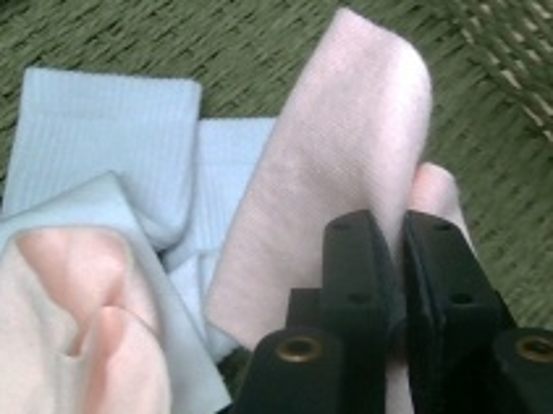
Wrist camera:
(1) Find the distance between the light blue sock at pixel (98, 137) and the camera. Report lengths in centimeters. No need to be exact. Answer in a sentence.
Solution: The light blue sock at pixel (98, 137) has a depth from the camera of 24 centimeters.
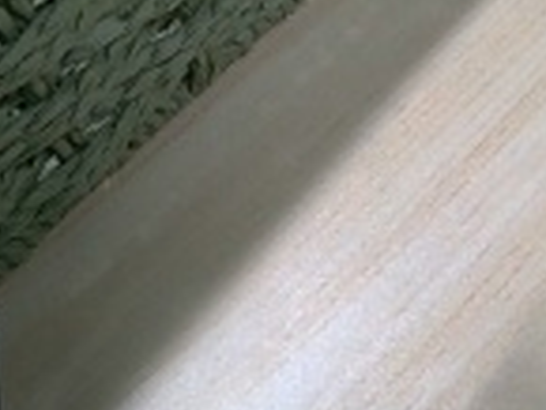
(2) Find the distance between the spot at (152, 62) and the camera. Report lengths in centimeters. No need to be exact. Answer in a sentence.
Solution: The spot at (152, 62) has a depth from the camera of 12 centimeters.
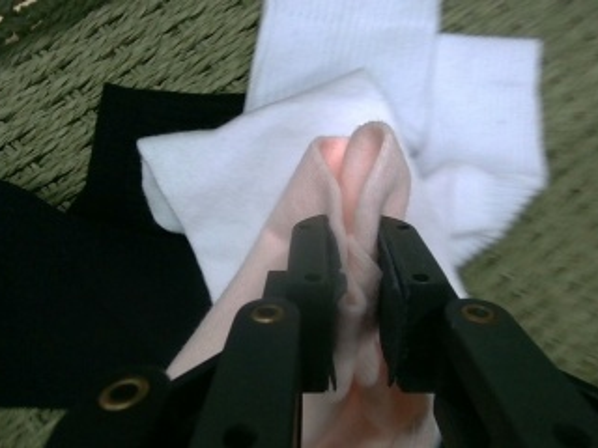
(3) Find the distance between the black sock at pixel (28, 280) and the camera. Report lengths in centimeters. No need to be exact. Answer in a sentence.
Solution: The black sock at pixel (28, 280) has a depth from the camera of 14 centimeters.
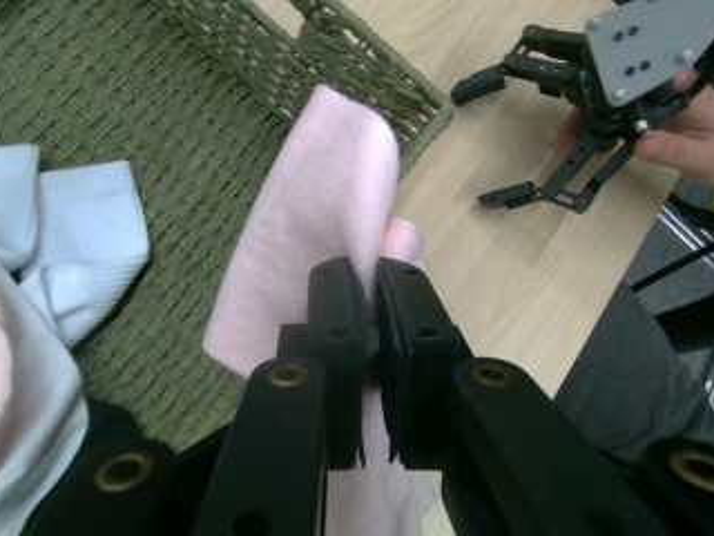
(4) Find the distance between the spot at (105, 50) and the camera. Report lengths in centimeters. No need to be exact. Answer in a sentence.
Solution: The spot at (105, 50) has a depth from the camera of 29 centimeters.
